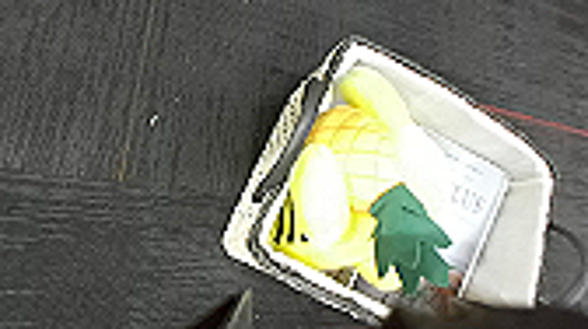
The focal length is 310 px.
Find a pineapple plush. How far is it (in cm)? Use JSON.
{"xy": [355, 145], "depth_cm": 26.5}
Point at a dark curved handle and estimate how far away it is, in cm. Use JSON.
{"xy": [316, 85], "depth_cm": 30.2}
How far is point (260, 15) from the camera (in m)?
0.527
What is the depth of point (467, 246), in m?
0.477
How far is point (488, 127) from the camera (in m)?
0.432
